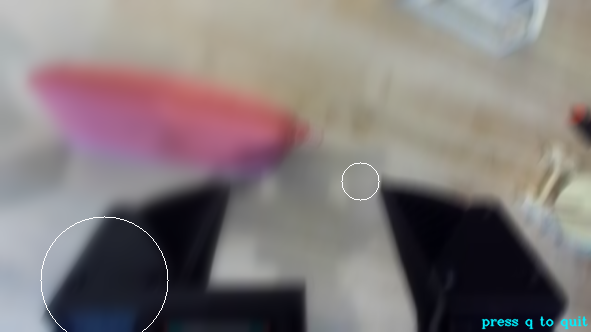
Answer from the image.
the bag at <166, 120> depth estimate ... 11in.
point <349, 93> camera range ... 16in.
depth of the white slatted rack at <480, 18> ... 16in.
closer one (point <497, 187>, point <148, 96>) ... Point <148, 96>.
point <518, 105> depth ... 17in.
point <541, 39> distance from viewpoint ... 17in.
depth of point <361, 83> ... 16in.
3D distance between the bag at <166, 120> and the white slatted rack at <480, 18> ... 15in.
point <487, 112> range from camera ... 17in.
